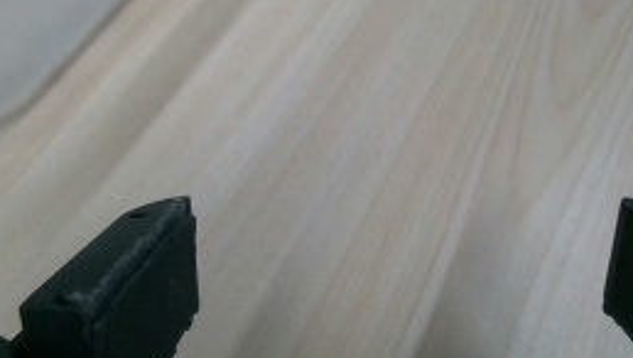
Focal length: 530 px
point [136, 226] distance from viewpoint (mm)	83
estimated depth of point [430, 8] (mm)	174
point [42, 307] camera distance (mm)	63
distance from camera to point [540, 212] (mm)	142
